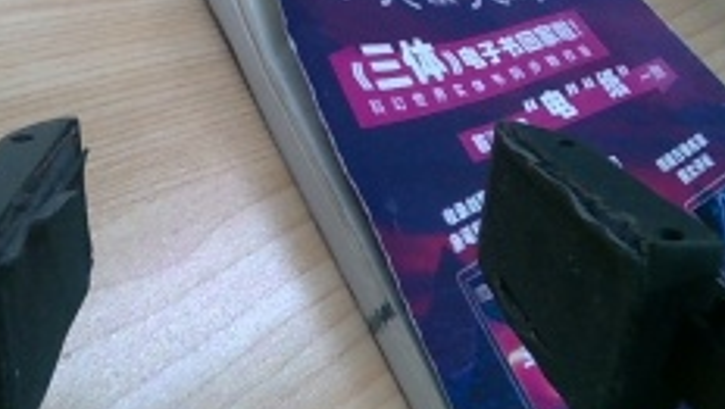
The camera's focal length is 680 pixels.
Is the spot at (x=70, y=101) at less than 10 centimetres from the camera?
no
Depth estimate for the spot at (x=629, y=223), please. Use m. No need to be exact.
0.08 metres, roughly.
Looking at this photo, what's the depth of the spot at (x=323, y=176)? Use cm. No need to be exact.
Looks like 17 centimetres.
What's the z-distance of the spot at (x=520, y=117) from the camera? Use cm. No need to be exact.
That's 22 centimetres.
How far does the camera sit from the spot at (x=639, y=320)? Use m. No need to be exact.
Looks like 0.08 metres.
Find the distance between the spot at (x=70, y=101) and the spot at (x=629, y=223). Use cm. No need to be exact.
About 14 centimetres apart.
